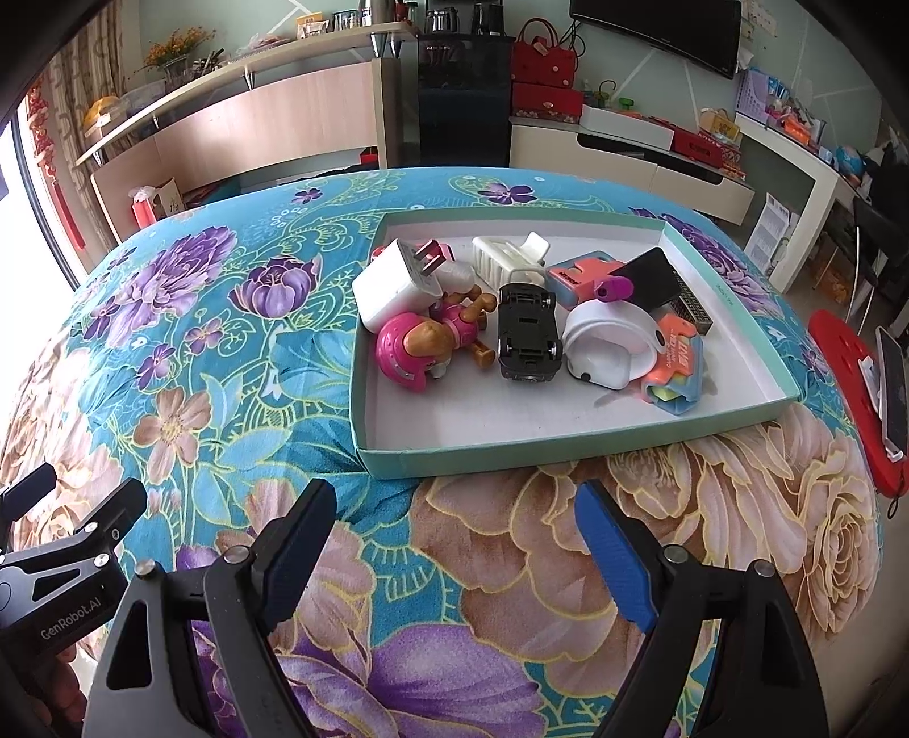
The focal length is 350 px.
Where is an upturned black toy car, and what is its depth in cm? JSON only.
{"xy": [529, 332], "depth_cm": 18.7}
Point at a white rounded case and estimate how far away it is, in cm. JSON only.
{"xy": [608, 341], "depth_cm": 18.8}
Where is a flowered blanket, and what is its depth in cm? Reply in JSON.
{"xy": [228, 352], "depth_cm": 22.0}
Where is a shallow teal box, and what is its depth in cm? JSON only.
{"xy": [472, 455], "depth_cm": 15.1}
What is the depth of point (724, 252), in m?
0.315
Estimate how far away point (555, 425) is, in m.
0.184
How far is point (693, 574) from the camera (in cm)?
5.9
